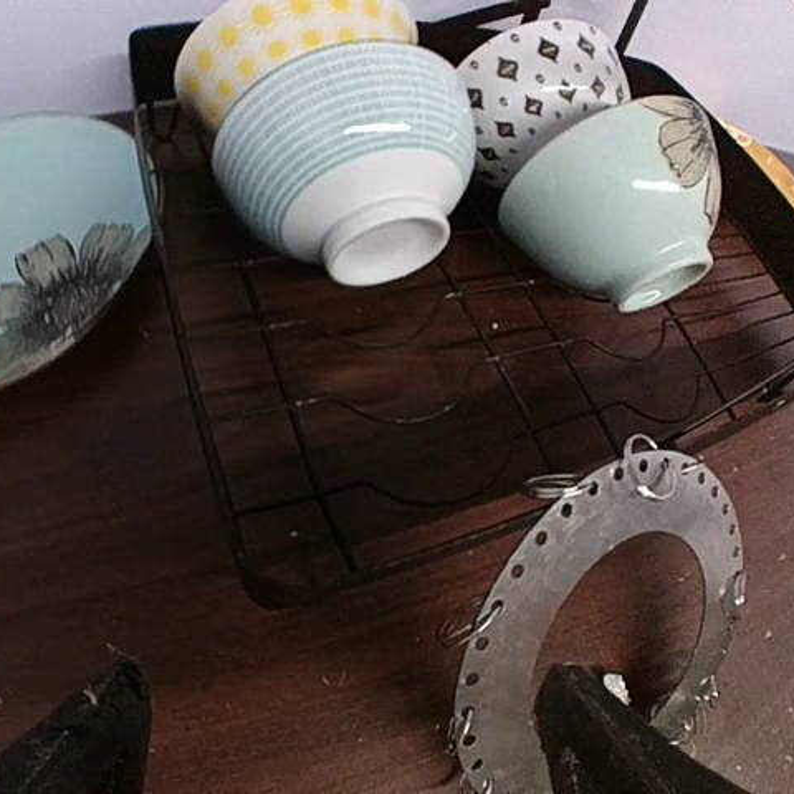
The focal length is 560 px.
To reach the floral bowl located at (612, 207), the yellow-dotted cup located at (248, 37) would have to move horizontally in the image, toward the right.
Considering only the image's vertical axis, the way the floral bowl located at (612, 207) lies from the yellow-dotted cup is down.
